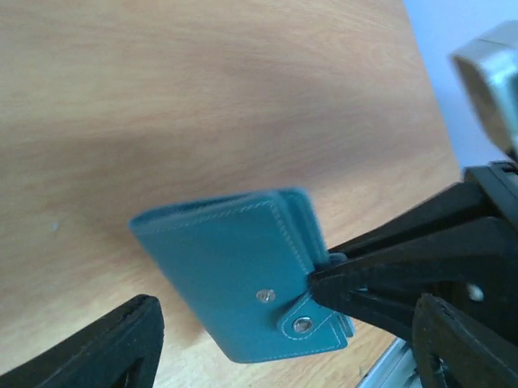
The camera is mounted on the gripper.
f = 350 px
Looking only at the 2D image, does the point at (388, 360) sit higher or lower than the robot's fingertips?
Lower.
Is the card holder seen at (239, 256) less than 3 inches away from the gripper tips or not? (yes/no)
Yes.
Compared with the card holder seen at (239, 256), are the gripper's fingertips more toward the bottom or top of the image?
Bottom.
